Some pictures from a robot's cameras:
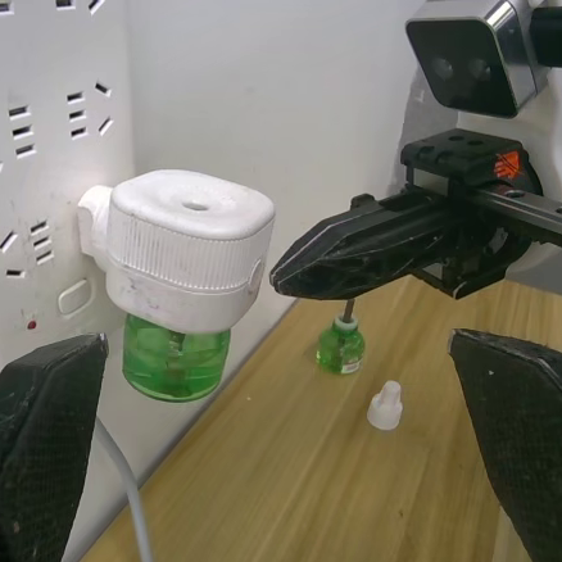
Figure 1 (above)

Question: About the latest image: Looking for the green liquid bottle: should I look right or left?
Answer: left

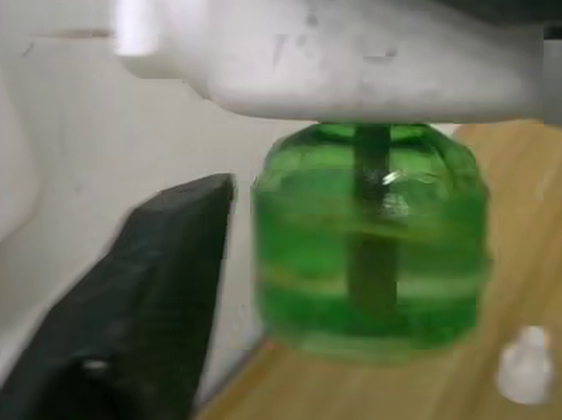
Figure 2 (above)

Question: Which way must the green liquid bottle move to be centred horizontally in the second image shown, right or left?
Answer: left

